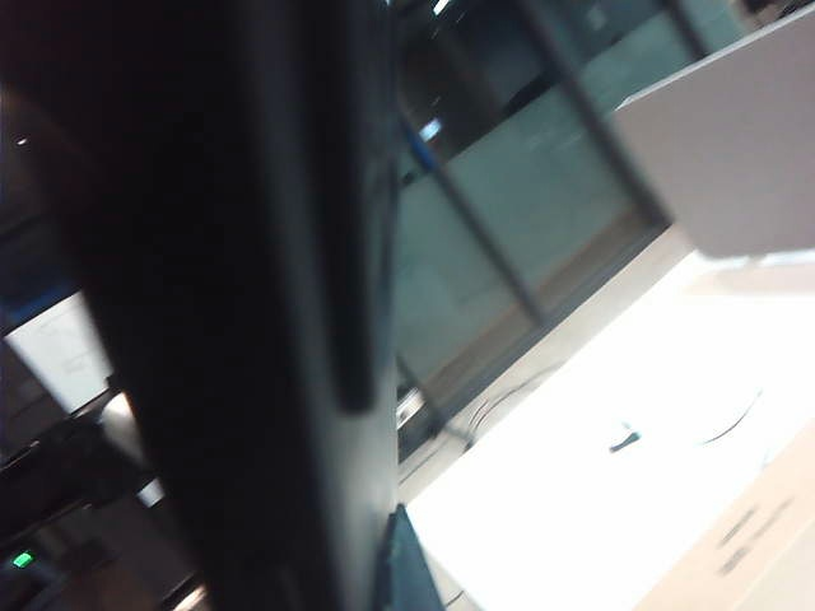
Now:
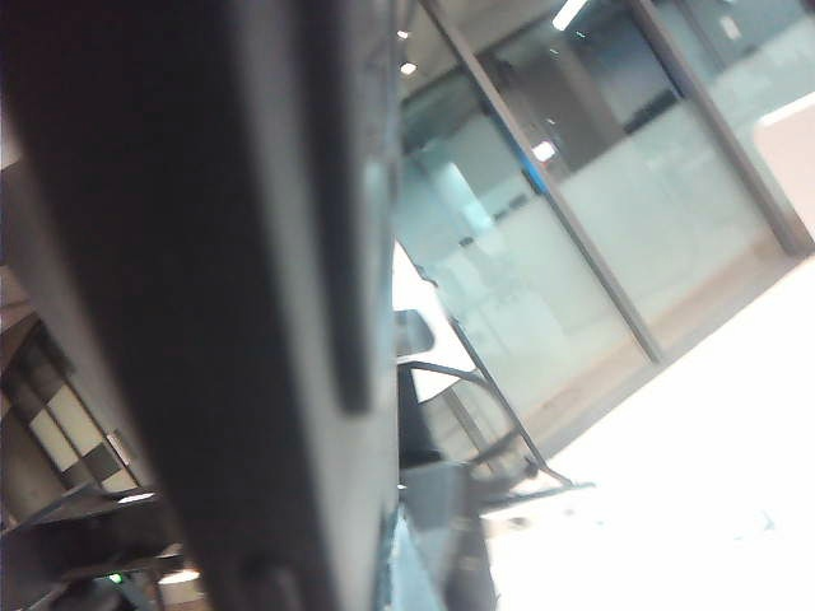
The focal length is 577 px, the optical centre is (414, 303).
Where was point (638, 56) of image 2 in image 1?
[514, 41]
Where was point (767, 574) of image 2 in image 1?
[634, 484]
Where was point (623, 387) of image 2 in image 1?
[512, 353]
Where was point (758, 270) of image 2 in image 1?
[626, 240]
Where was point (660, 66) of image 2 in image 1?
[535, 50]
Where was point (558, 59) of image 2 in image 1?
[437, 40]
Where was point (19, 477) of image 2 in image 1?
out of view
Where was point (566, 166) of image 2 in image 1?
[452, 144]
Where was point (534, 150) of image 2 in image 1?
[422, 130]
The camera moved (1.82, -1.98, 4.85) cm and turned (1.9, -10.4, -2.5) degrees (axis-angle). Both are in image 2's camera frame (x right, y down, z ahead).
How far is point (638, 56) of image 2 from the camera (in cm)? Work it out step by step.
Same point in image 1: (514, 41)
Lens distortion: small
Without the rotation = (514, 41) rotated by (-1.9, 10.4, 2.5) degrees = (636, 58)
Parallax in x = 636 - 638 = -2 px, too small to triangulate
Depth: about 343.1 cm
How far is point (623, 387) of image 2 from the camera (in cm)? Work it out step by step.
Same point in image 1: (512, 353)
Lens distortion: small
Without the rotation = (512, 353) rotated by (-1.9, 10.4, 2.5) degrees = (622, 382)
Parallax in y = 382 - 387 = -5 px, too small to triangulate
Depth: about 326.7 cm
